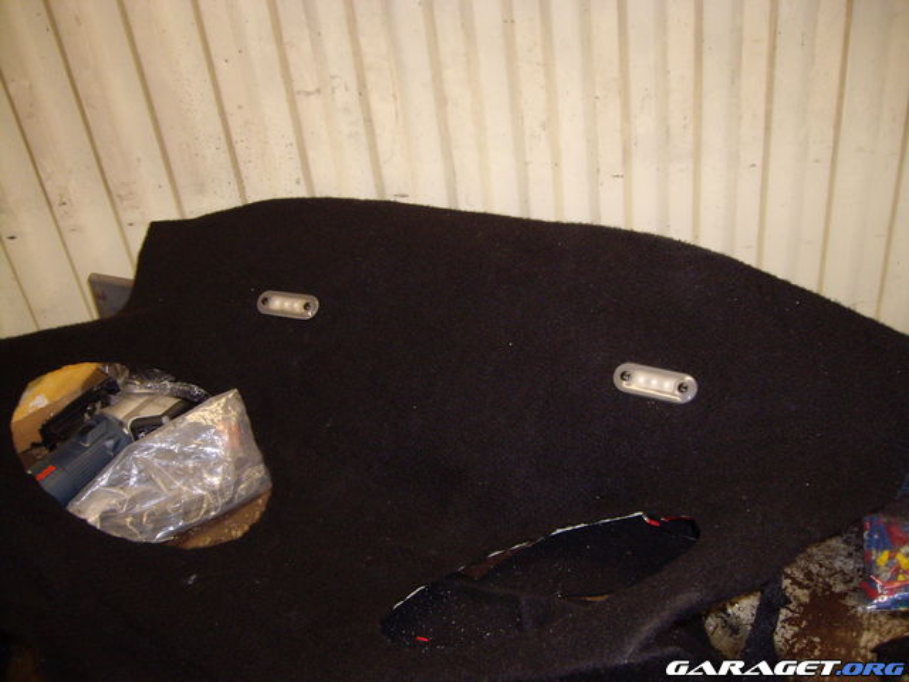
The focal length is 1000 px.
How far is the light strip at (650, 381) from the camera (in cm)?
94.7
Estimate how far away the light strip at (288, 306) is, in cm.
113.8
